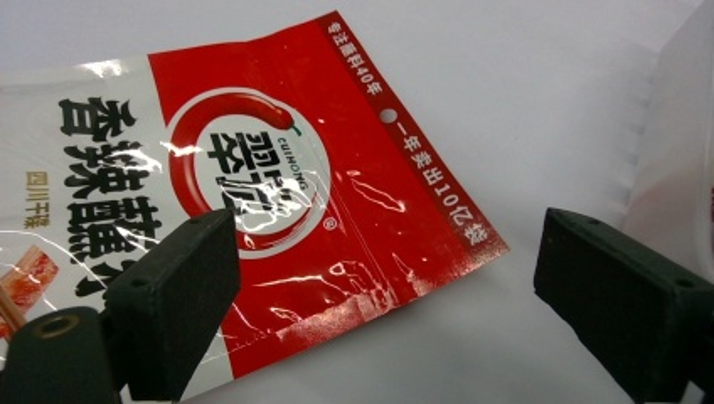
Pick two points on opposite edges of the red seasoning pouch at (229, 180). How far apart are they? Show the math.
Physical size ≈ 14.3 cm
Edge pixels: (47, 258), (402, 108)
Size in the image = √((402 − 47)² + (258 − 108)²) = 385 px
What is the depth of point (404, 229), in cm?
14.0
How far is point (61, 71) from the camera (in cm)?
16.3
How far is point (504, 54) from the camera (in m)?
0.216
